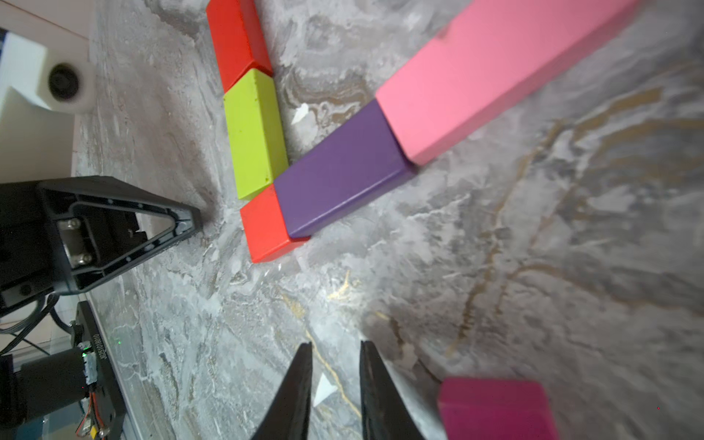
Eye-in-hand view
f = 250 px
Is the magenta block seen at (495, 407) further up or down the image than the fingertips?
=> Down.
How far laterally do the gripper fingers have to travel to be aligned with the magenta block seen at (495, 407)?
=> 0.04 meters to the right.
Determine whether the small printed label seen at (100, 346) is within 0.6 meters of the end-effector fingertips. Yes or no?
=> Yes.
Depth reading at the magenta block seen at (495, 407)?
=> 0.07 meters.
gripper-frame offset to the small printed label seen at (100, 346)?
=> 0.31 meters to the left, then 0.20 meters down, then 0.15 meters forward.
